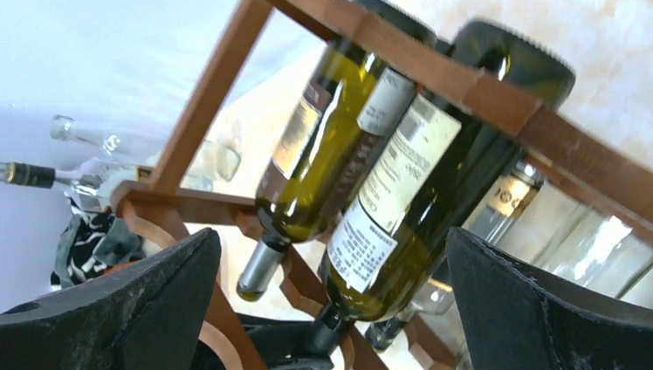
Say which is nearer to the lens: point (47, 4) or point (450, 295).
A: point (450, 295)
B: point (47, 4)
A: point (450, 295)
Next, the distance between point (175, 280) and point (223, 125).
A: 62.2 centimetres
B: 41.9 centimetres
A: 62.2 centimetres
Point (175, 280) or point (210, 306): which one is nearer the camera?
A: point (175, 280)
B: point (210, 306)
A: point (175, 280)
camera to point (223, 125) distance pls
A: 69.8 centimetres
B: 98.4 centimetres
A: 69.8 centimetres
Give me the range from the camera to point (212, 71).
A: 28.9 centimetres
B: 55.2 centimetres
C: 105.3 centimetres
A: 28.9 centimetres
